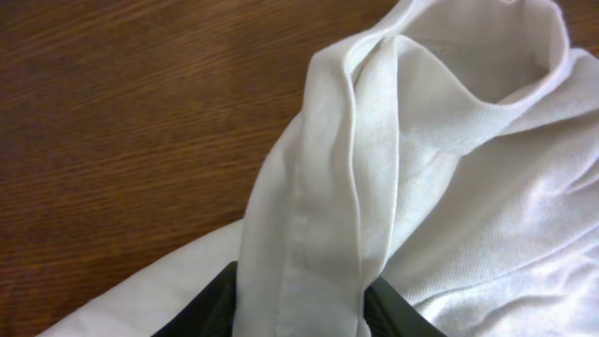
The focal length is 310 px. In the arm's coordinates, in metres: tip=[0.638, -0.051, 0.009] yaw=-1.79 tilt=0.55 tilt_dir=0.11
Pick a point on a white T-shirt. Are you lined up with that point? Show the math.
White T-shirt: pixel (427, 186)
Spot straight below the gripper: (297, 276)
Error right in the picture ≈ 0.041 m
Error up in the picture ≈ 0.029 m
Picture right, in the arm's axes = (cos(yaw), sin(yaw)) = (cos(-1.79), sin(-1.79)) = (-0.217, -0.976)
Picture up, in the arm's axes = (-sin(yaw), cos(yaw)) = (0.976, -0.217)
Move = error right × picture right + error up × picture up = 0.041 × (-0.217, -0.976) + 0.029 × (0.976, -0.217) = (0.019, -0.046) m
Goal = tip + move = (0.638, -0.051) + (0.019, -0.046) = (0.657, -0.097) m
Length of the move = √(0.019² + (-0.046)²) = 0.050 m
Lined up (within 0.02 m)? 0.050 ≥ 0.02, so no
